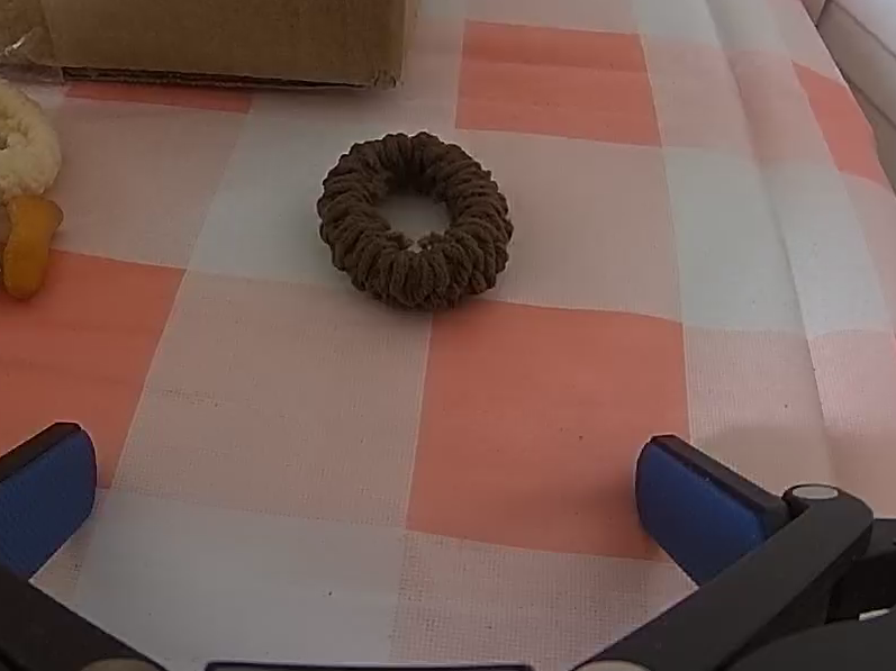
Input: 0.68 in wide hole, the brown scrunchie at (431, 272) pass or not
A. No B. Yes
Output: A
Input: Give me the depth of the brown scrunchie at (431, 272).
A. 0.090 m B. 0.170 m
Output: B
